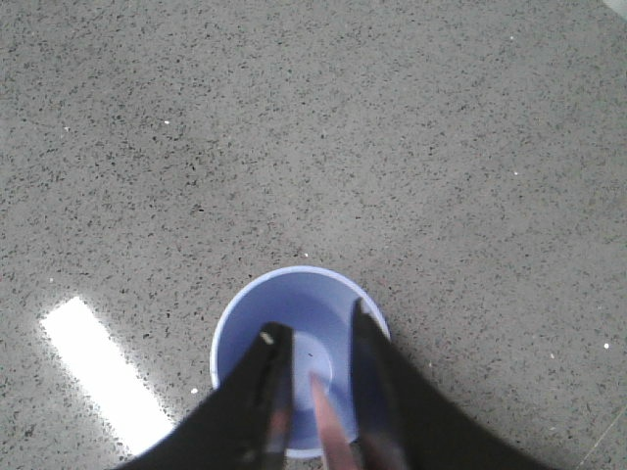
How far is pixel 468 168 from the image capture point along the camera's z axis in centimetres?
37.2

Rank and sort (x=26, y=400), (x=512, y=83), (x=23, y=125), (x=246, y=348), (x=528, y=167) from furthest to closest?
(x=512, y=83)
(x=528, y=167)
(x=23, y=125)
(x=26, y=400)
(x=246, y=348)

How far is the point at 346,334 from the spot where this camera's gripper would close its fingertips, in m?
0.156

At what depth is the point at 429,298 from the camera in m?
0.332

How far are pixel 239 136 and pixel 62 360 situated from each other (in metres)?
0.191

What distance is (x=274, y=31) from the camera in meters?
0.403

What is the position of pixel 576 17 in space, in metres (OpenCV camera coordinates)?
(0.240, -0.186, 0.439)

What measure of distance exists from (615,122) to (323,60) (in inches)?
9.66

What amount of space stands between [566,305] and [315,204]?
0.189m

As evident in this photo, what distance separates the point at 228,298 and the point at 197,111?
5.81 inches

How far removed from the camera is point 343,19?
0.414m

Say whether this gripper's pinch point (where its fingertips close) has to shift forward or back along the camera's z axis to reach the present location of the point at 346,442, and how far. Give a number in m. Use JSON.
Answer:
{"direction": "forward", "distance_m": 0.034}

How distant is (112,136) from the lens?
1.166 feet

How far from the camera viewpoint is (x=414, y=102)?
390 mm

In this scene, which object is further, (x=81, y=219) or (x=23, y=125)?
(x=23, y=125)

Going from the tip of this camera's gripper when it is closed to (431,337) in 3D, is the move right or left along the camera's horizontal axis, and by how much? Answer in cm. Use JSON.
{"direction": "right", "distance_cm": 7.8}

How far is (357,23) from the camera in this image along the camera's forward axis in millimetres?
414

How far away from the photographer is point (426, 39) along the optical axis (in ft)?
1.358

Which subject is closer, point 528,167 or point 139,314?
point 139,314

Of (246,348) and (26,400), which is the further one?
(26,400)

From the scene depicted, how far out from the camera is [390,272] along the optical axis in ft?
1.104

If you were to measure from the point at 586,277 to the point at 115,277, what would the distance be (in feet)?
1.072

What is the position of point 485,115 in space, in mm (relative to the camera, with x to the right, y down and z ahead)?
(141, -88, 391)

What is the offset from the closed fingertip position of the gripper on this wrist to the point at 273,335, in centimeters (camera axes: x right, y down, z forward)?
(-1.3, -0.1, 1.5)

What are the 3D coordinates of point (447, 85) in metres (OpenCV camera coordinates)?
(0.112, -0.113, 0.398)

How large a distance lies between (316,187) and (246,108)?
0.085 metres

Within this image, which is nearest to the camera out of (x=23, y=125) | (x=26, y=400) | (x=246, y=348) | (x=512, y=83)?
(x=246, y=348)
